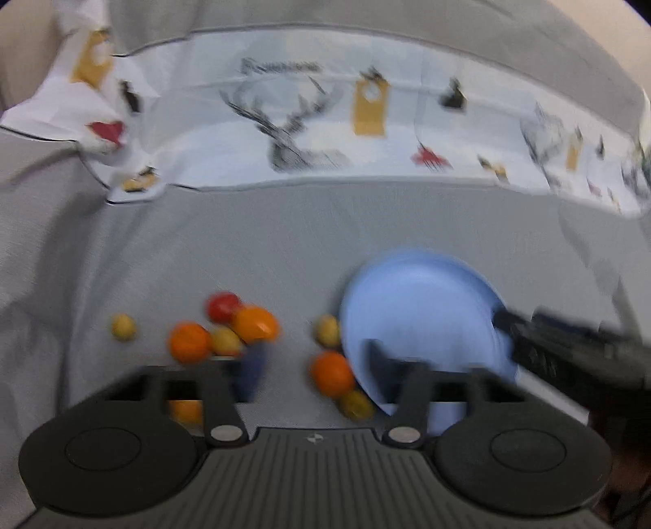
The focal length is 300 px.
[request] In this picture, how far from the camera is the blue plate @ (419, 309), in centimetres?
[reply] Estimated at 31.2 centimetres.
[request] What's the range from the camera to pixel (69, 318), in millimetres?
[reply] It's 244 millimetres away.
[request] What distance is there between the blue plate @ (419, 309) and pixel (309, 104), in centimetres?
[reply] It comes to 37.8 centimetres.
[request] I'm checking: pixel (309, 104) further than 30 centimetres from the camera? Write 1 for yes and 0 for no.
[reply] 1
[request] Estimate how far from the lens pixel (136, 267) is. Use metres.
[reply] I'd say 0.297 metres.
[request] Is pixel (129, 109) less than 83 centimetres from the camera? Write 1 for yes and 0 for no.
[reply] 1
